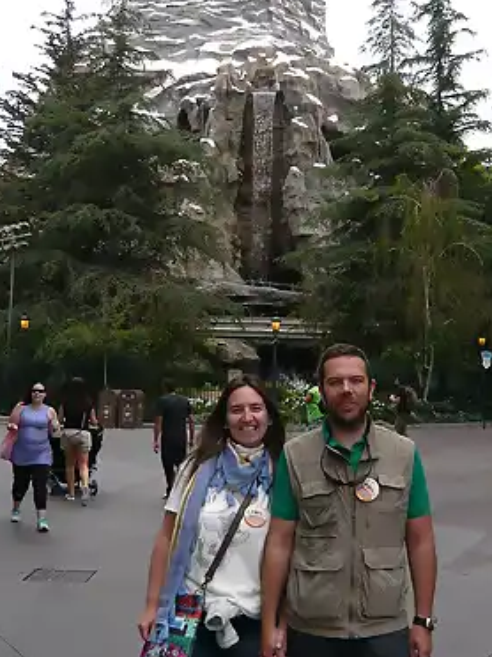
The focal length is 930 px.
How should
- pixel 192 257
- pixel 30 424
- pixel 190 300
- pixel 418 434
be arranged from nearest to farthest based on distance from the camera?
pixel 30 424, pixel 418 434, pixel 190 300, pixel 192 257

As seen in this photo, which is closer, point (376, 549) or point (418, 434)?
point (376, 549)

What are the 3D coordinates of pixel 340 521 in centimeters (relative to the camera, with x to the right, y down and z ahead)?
(30, 62, 295)

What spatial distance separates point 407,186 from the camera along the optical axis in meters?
33.9

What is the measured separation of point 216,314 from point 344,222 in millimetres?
6793

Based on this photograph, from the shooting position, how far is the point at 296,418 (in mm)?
25779

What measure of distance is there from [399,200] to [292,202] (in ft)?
48.7

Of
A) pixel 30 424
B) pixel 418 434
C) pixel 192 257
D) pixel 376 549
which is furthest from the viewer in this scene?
pixel 192 257

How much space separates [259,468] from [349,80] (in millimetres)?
52348

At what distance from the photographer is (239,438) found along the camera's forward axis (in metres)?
3.34

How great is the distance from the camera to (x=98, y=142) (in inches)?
1401

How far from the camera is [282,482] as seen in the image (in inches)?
120

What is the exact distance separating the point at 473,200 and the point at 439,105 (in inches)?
298

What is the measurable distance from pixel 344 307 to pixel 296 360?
9.87m

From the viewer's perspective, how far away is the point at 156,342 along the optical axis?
107ft

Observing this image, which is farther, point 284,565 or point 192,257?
point 192,257

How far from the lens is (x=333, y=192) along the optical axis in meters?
46.1

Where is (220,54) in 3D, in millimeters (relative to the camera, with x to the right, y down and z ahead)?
(-1474, -16074, 54704)

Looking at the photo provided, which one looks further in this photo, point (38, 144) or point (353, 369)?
point (38, 144)

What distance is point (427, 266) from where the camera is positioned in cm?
3159

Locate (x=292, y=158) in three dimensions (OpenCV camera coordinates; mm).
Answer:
(2510, -9028, 49266)

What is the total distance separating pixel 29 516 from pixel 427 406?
21323 mm

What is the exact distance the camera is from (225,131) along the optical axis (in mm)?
48749
